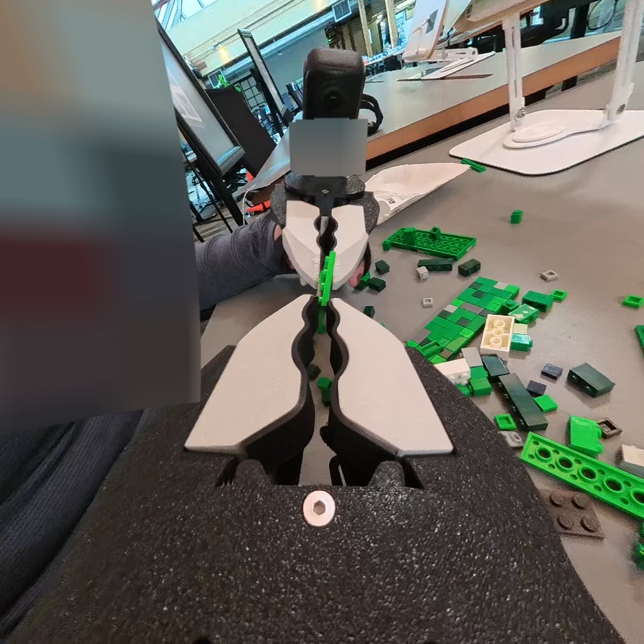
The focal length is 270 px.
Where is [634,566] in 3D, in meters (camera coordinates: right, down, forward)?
(0.120, 0.094, 0.104)

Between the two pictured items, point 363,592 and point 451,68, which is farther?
point 451,68

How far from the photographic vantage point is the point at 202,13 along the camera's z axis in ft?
15.46

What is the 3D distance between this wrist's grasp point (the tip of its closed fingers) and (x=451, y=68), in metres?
1.17

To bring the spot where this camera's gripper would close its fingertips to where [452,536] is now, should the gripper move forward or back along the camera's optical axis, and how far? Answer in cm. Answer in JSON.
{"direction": "back", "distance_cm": 9.7}

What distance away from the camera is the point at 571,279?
0.21m

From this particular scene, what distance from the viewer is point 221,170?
0.51 metres

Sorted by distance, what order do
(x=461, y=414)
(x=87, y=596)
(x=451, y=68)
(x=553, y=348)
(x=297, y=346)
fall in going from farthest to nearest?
(x=451, y=68) → (x=553, y=348) → (x=297, y=346) → (x=461, y=414) → (x=87, y=596)

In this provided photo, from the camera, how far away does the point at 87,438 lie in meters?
0.27

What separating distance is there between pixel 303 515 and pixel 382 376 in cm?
4.4

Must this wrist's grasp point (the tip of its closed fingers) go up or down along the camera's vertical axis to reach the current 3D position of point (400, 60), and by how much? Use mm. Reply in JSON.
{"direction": "up", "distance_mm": 3668}

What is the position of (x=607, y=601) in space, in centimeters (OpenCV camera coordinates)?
(10.6, 10.4, 10.0)

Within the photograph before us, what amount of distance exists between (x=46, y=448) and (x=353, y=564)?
32.2 cm

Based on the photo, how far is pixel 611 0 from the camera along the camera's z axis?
1670 millimetres

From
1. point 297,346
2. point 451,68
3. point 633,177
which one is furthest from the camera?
point 451,68

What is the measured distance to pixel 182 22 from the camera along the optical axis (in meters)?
4.73

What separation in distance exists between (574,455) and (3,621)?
433 millimetres

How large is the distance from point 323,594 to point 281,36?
7304 mm

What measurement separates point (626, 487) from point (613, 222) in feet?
0.74

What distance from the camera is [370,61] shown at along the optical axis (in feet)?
13.92

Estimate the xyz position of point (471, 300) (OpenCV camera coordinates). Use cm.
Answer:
(12.1, -1.8, 21.9)

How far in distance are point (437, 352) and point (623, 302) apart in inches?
4.76

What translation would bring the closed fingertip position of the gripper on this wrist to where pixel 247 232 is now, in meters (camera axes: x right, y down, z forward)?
(-0.093, -0.101, 0.194)

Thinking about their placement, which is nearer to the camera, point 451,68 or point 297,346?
point 297,346

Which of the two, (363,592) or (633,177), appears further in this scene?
(633,177)

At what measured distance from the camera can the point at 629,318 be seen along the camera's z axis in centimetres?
17.0

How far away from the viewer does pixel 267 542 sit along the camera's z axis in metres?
0.04
